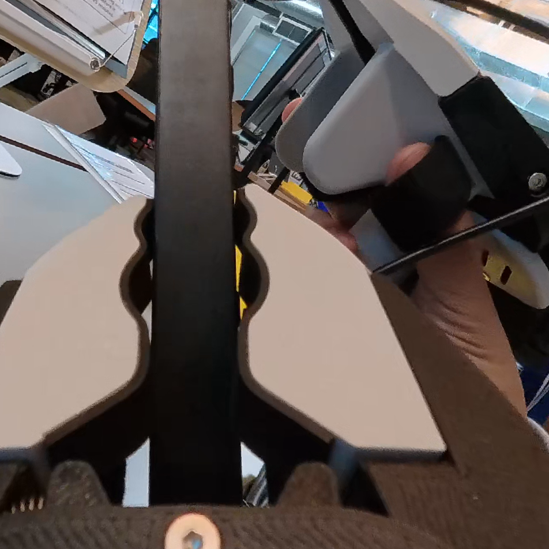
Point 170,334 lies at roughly 4 inches from the camera.
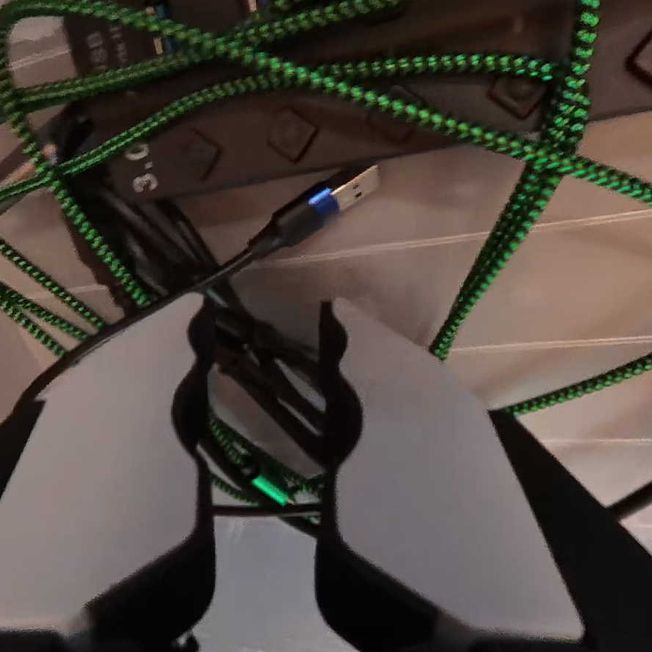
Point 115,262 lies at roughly 6 inches from the camera.
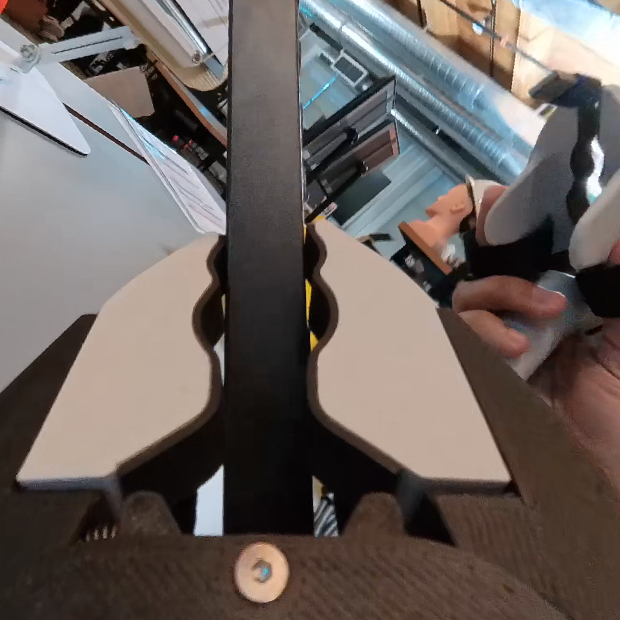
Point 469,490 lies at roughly 3 inches from the camera.
